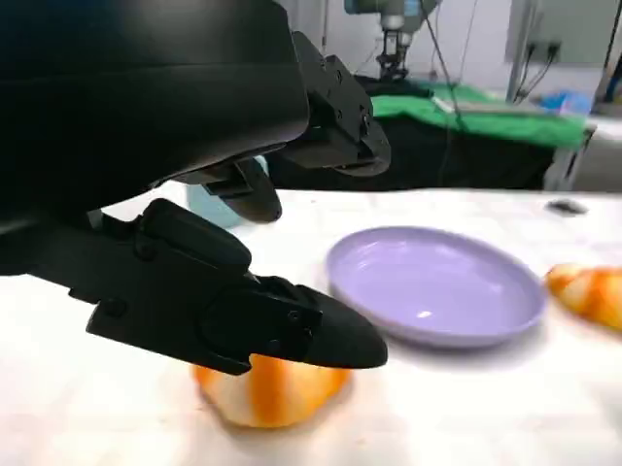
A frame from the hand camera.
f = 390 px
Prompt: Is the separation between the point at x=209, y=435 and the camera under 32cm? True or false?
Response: true

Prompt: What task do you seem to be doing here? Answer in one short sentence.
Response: I seem to be moving orange-and-white, bread-like items onto a purple plate.

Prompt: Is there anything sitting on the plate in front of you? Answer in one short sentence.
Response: No, the plate is empty.

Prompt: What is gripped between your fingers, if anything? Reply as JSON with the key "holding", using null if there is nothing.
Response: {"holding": null}

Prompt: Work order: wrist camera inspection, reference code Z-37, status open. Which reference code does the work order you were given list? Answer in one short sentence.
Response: The reference code is Z-37.

